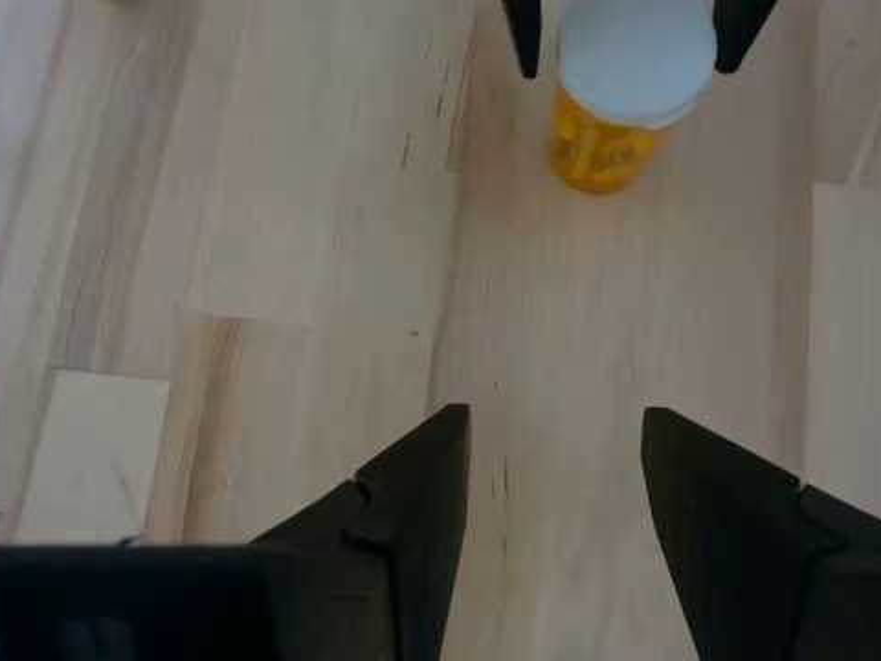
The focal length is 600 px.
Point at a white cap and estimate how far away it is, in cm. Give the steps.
Location: (635, 43)
Edges: (560, 64), (713, 64)
Size in pixels = 713 - 560 = 153 px
True size ≈ 4.3 cm
Depth = focal length × true size / size in pixels = 600 × 4.3 / 153 = 16.9 cm
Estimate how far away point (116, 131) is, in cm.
22.5
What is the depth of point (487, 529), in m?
0.207
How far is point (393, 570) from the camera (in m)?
0.061
